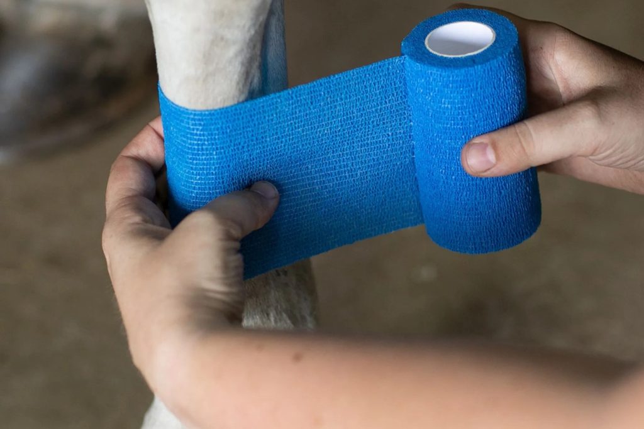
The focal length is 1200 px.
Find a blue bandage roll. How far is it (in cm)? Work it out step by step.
Pixel: (368, 149)
Edge pixels: (170, 187), (520, 117)
Span in the image = √((520 − 170)² + (187 − 117)²) = 357 px
Real span ≈ 17.8 cm
Distance = focal length × real span / span in the image = 1200 × 17.8 / 357 = 59.8 cm
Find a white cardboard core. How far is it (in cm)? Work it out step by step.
Pixel: (460, 38)
Edge pixels: (425, 43), (495, 34)
Span in the image = √((495 − 425)² + (43 − 34)²) = 71 px
Real span ≈ 3.5 cm
Distance = focal length × real span / span in the image = 1200 × 3.5 / 71 = 59.2 cm
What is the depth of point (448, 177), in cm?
60.1
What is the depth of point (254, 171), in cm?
58.9
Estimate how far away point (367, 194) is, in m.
0.629
